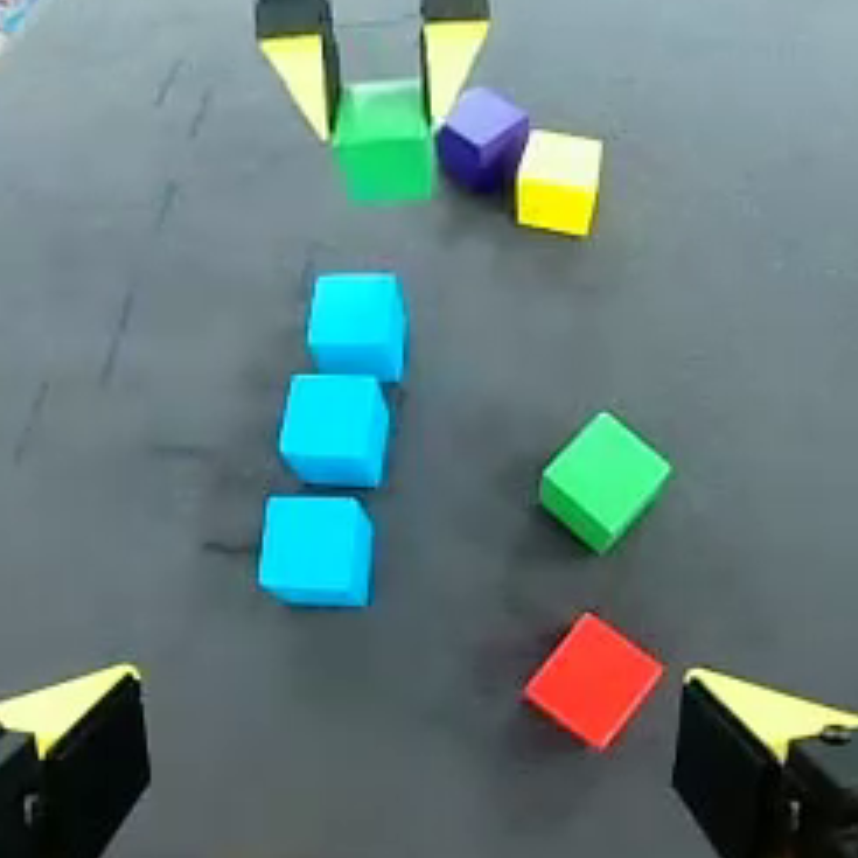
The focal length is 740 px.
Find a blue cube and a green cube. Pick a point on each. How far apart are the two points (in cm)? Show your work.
Blue cube: pixel (316, 555), depth ≈ 22.7 cm
Green cube: pixel (604, 481), depth ≈ 22.6 cm
Gap across the image ≈ 9.3 cm
Depth gap = 22.7 − 22.6 = 0.1 cm
Straight-line distance = √(gap across the image² + depth gap²) = √(9.3² + 0.1²) = 9.3 cm
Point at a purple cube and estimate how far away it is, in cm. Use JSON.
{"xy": [481, 141], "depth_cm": 29.3}
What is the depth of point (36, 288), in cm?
33.3
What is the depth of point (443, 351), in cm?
28.7
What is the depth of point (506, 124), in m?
0.296
